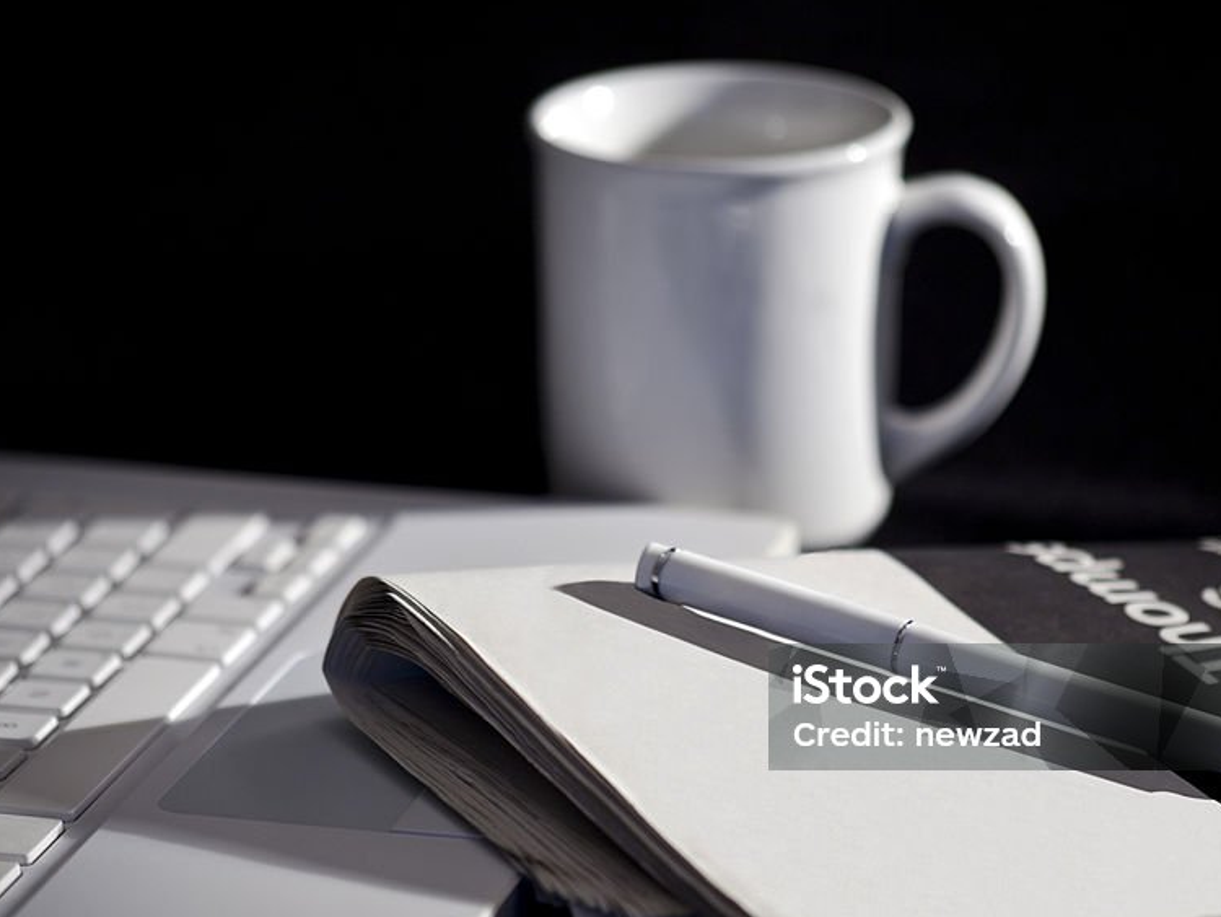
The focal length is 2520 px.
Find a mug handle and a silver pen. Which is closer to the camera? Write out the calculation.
Mug handle: at (1010, 328), depth ≈ 58.4 cm
Silver pen: at (964, 663), depth ≈ 46.6 cm
Comparison: 46.6 < 58.4
Closer: silver pen
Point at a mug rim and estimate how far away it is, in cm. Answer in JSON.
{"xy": [736, 163], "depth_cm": 54.9}
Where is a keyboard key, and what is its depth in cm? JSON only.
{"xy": [105, 737], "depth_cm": 47.8}
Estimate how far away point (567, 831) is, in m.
0.45
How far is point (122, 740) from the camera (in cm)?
47.7
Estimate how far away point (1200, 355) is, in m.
0.66
